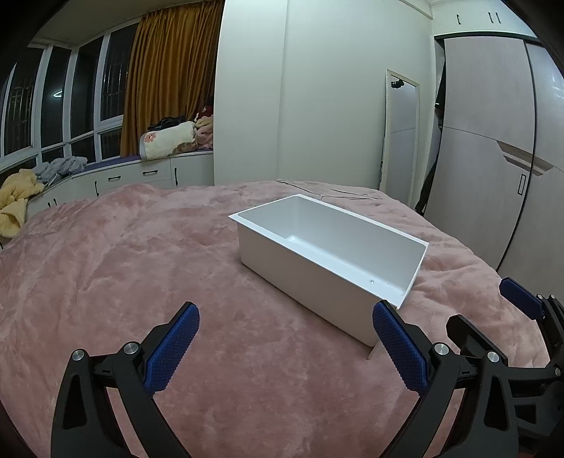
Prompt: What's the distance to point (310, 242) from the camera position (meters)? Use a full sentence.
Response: Point (310, 242) appears at a camera distance of 0.467 m.

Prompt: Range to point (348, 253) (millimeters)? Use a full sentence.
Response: The camera sees point (348, 253) at a depth of 405 mm.

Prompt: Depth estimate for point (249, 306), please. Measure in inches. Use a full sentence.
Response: In this image, the depth of point (249, 306) is roughly 11.9 in.

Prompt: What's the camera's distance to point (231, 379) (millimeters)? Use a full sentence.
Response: Point (231, 379) has a depth from the camera of 201 mm.

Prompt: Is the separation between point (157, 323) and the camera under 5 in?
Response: no

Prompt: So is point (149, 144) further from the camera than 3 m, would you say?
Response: no

